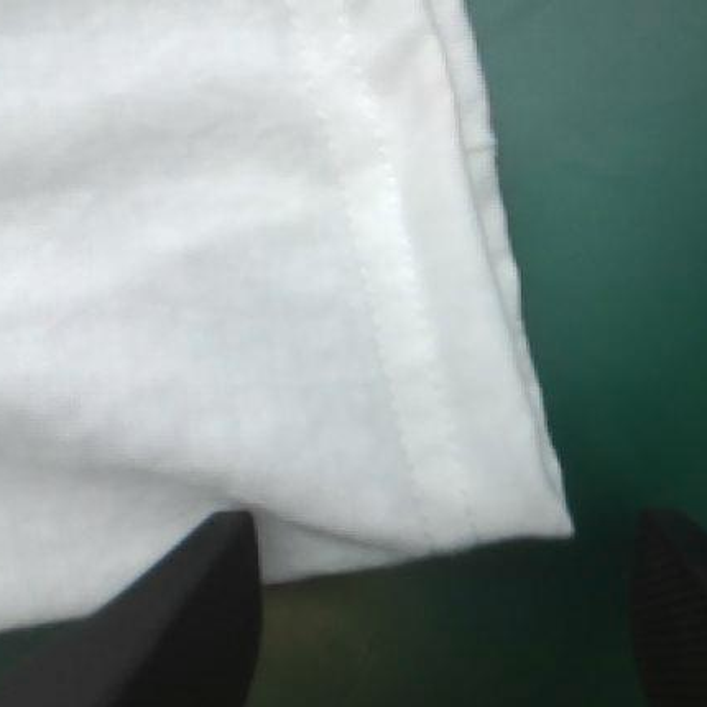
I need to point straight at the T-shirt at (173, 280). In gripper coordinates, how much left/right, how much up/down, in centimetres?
left: 3.8 cm, up: 4.2 cm
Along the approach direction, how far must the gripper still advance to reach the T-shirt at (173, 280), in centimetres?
roughly 0.7 cm
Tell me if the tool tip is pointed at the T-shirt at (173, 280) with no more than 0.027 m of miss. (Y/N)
N
